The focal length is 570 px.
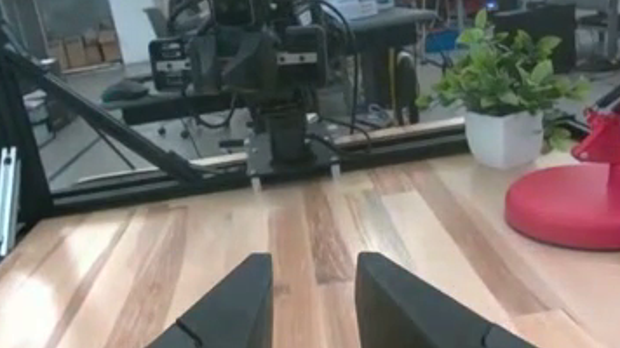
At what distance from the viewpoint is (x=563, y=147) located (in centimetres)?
66.9

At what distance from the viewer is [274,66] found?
57.4 centimetres

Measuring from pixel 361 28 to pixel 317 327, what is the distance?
2.995ft

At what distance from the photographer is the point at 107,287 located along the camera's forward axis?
1.774 feet

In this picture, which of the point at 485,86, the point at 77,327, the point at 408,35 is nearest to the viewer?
the point at 77,327

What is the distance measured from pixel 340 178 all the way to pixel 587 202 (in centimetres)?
30.6

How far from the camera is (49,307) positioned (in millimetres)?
517

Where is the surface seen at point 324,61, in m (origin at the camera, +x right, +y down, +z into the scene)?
(0.014, -0.115, 0.584)

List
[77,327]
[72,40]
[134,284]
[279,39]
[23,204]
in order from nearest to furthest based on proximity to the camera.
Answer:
[77,327]
[134,284]
[279,39]
[23,204]
[72,40]

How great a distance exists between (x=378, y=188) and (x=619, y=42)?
172.13 inches

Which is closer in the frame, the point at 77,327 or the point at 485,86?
the point at 77,327

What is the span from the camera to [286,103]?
2.428 ft

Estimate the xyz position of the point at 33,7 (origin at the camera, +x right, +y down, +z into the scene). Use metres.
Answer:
(-2.067, -1.247, 4.070)

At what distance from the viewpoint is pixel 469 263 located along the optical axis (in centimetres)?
49.6

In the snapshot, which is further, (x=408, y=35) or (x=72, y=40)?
(x=72, y=40)

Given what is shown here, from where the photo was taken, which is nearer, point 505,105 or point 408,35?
point 505,105

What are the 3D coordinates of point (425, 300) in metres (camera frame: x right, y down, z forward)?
(0.017, 0.019, 0.086)

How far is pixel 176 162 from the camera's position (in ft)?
2.52

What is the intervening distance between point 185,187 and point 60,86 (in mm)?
215

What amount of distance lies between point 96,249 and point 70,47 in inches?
157.91

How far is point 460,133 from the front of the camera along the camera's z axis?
0.80 m

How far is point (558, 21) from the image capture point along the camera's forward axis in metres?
4.25

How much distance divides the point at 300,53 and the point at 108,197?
1.179 feet
